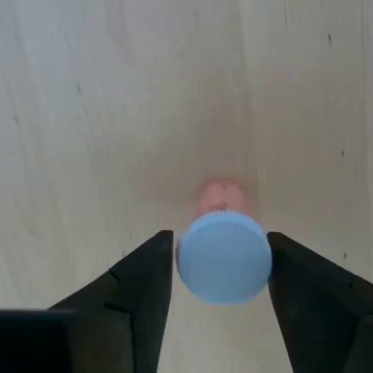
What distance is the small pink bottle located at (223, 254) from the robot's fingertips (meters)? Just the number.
0.018
